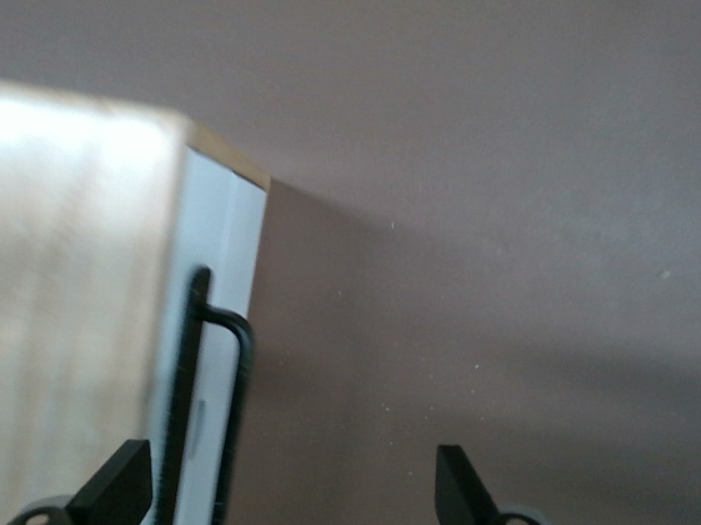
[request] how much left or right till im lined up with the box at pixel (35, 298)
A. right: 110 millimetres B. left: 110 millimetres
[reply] B
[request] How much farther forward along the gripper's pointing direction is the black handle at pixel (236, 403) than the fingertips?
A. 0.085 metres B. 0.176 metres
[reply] A
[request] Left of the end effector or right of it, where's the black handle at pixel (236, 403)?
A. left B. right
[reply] A
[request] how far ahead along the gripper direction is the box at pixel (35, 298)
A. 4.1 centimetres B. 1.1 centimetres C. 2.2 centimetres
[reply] A
